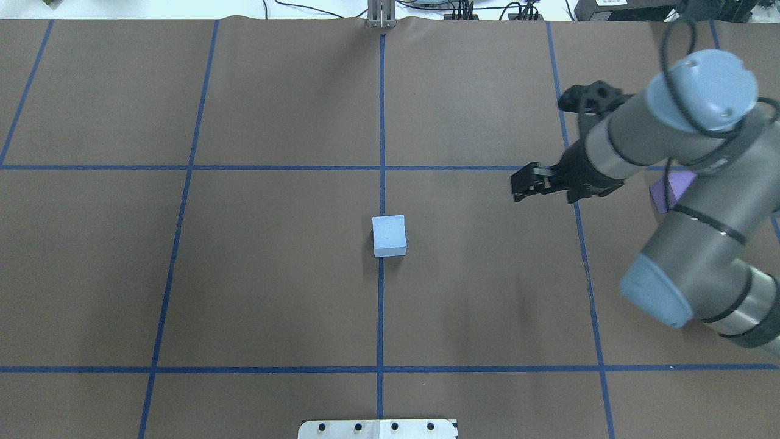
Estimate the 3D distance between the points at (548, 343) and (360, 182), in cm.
47.9
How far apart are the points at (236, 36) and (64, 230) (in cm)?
56.1
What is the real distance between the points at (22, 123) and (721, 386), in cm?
148.2
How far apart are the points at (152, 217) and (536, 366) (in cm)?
79.0
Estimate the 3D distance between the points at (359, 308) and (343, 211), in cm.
19.8
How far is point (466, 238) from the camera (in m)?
0.85
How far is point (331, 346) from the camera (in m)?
0.77
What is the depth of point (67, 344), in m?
0.76
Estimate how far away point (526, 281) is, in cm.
81.9
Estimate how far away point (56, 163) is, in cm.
89.1
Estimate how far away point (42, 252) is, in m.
0.82
